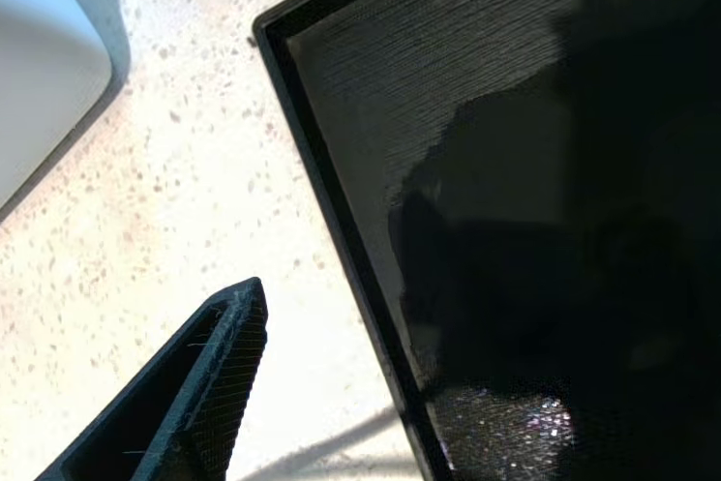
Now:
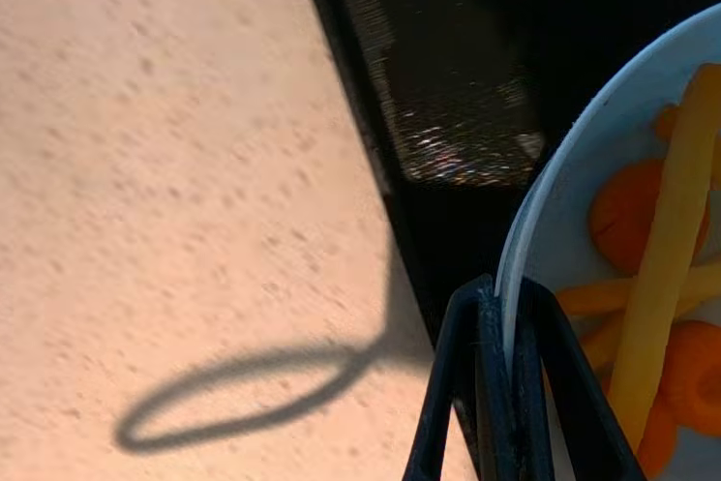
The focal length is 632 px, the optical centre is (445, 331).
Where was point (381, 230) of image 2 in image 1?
[410, 448]
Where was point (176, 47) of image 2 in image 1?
hidden
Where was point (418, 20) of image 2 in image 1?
[427, 290]
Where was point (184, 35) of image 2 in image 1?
hidden
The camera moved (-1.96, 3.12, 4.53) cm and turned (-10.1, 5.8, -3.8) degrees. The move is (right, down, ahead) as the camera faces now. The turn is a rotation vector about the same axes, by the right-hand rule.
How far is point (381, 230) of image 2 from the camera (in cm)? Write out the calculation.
In image 1: (410, 448)
Lens distortion: small
Corrected for the turn = (410, 448) rotated by (10.1, -5.8, 3.8) degrees = (342, 331)
Parallax in y = 331 - 230 = 101 px
Pixels from centre = 331 - 331 = 0 px
Depth = (focal length * move down - pixels from centre * move ahead) / parallax = (632 * 3.12 - 0 * 4.53) / 101 = (1971.84 - 0) / 101 = 1971.84 / 101 = 19.5 cm
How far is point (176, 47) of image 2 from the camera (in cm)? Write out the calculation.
In image 1: hidden, so can't triangulate
Depth: about 19.1 cm
